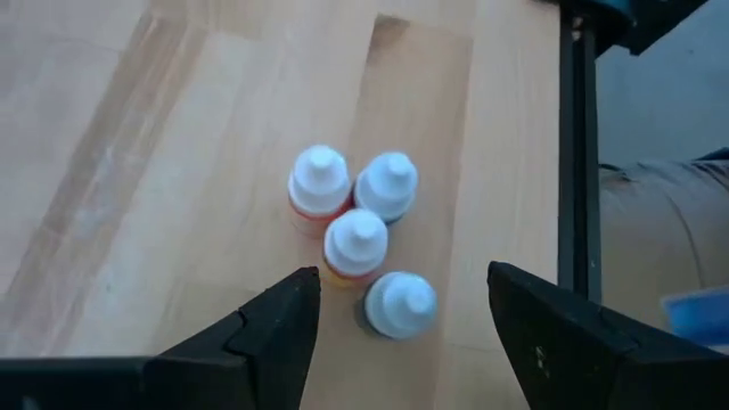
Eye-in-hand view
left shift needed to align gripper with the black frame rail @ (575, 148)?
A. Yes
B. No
B
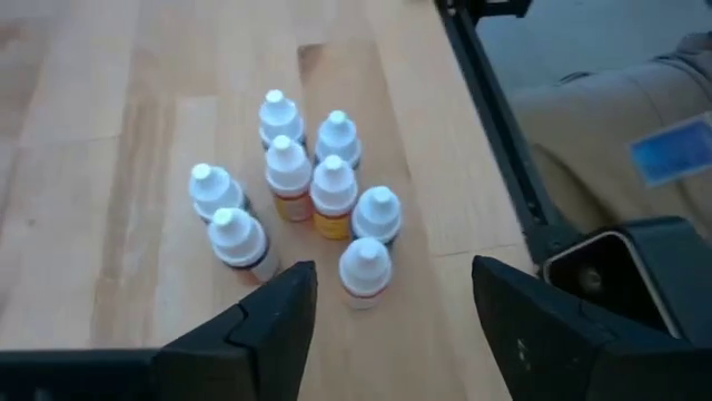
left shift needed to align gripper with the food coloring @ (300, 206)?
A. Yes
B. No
A
